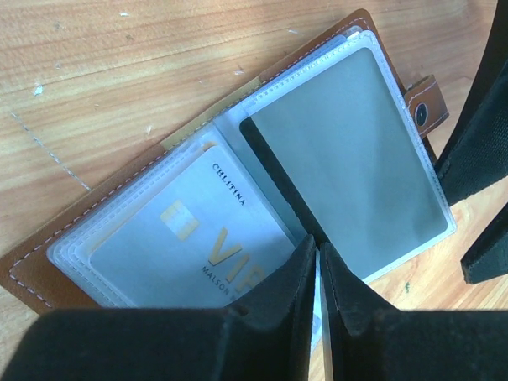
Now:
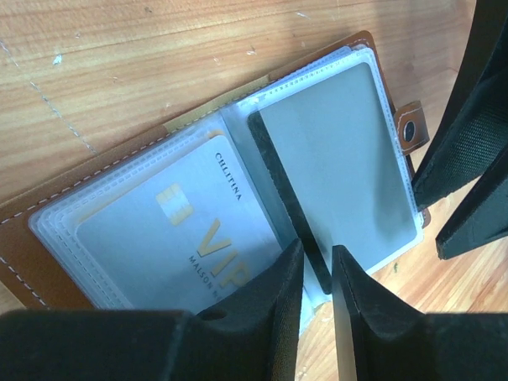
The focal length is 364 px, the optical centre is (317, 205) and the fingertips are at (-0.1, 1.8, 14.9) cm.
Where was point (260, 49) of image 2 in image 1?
[249, 68]
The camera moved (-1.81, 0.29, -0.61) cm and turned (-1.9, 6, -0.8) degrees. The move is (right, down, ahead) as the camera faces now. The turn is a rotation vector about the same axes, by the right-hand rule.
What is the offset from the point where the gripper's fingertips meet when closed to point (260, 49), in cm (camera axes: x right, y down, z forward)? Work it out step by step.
Same point in image 1: (249, 68)
Lens distortion: small
Corrected for the turn = (249, 68) rotated by (1.9, -6, 0.8) degrees = (210, 49)
Shift in x = 210 - 260 = -50 px
Pixels from centre = 210 - 317 = -107 px
Depth = (focal length · move right - pixels from centre · move ahead) / shift = (364 · (-1.81) - (-107) · (-0.61)) / (-50) = (-658.84 - 65.27) / (-50) = -724.11 / (-50) = 14.5 cm
Right of the camera = (x - centre x) · depth / focal length = (260 - 317) · 14.5 / 364 = -2.3 cm
Down from the camera = (y - centre y) · depth / focal length = (49 - 205) · 14.5 / 364 = -6.2 cm
Offset = (right, down, depth) - fingertips = (-2.3, -6.2, 14.5) - (-0.1, 1.8, 14.9) = (-2.2, -8.0, -0.4) cm
Would closing now pinch that exact spot? no
